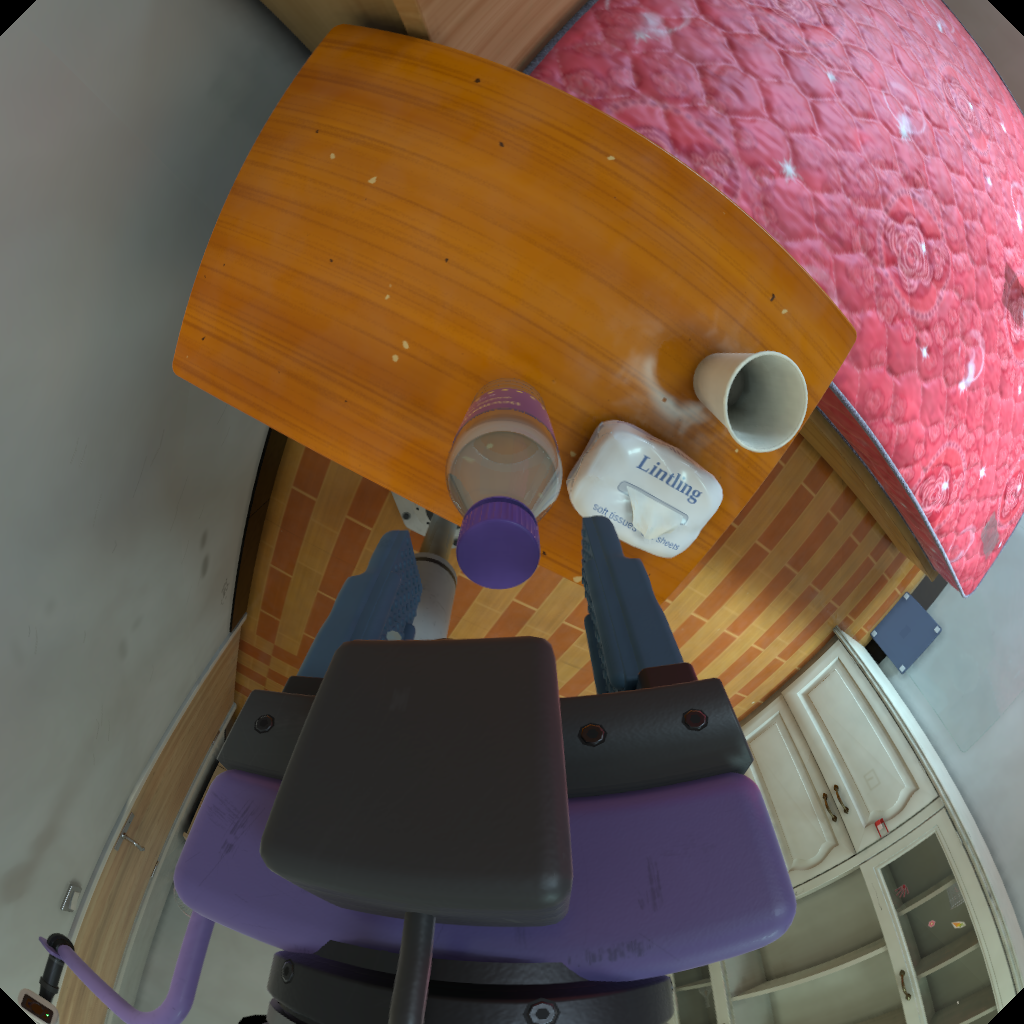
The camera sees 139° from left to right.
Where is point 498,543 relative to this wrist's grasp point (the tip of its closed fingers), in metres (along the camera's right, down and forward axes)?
(0.000, -0.005, -0.005)

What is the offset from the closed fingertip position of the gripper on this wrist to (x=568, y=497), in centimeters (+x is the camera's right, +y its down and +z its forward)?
(5.8, -3.0, 23.3)

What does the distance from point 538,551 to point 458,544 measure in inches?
1.16

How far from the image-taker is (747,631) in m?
1.462

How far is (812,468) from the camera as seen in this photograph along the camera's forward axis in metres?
1.145

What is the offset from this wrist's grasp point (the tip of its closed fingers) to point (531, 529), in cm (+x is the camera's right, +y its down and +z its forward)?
(1.3, -1.0, -0.2)

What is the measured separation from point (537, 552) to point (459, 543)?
2.9 cm

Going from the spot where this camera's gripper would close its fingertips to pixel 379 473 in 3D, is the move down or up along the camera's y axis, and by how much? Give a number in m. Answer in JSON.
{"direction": "up", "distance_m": 0.052}

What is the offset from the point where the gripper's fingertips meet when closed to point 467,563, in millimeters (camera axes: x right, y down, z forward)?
(-11, 3, -1)

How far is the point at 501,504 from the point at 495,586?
0.032 m

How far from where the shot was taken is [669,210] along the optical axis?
0.269 meters

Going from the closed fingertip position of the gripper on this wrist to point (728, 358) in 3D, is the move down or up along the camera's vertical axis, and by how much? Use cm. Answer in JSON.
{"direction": "up", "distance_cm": 13.4}

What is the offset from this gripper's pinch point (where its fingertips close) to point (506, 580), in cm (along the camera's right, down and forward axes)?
(0.3, 1.0, 0.3)

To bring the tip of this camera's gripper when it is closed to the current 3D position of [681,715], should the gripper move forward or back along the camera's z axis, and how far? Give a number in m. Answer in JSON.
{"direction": "back", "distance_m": 0.096}

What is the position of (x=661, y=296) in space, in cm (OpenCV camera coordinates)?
(12.5, -18.0, 30.5)

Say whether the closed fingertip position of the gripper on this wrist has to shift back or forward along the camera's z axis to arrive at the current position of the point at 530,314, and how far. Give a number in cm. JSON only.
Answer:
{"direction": "forward", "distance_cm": 15.9}

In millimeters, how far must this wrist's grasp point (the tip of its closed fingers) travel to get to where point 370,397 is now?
253

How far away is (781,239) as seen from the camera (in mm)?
488

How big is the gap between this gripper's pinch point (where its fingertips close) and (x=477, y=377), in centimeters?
22.5

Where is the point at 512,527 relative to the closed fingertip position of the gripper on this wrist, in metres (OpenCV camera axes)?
(0.006, -0.011, -0.008)
